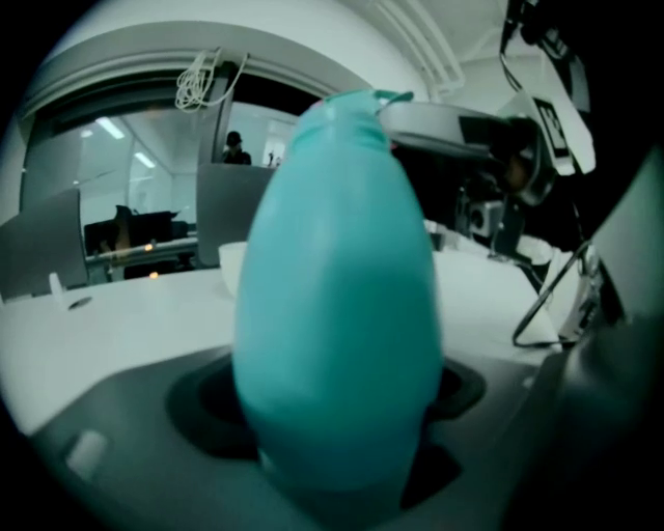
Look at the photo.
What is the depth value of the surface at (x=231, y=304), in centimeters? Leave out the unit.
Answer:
19.8
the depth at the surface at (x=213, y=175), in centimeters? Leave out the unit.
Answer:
26.7
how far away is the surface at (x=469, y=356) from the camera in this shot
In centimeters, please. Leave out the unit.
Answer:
11.7
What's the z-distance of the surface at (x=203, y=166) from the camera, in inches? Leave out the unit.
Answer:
9.8
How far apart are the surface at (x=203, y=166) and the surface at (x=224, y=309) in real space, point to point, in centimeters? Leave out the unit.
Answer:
31.7
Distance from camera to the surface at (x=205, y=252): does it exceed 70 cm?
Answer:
no
